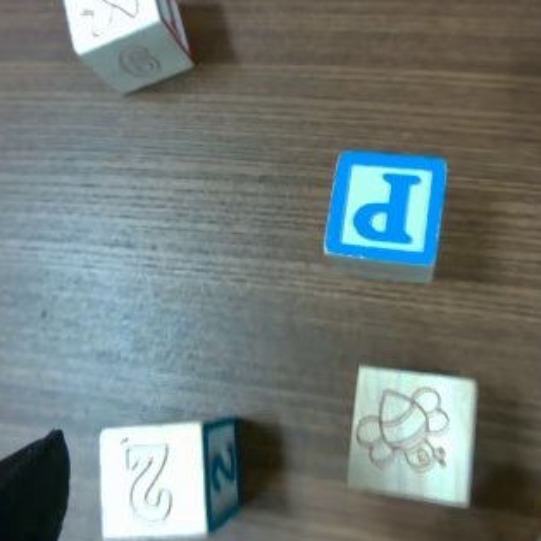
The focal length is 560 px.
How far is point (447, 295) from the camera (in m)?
0.173
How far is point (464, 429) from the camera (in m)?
0.137
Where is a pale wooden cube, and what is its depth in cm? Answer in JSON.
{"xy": [410, 455], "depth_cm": 13.9}
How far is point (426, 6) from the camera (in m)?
0.192
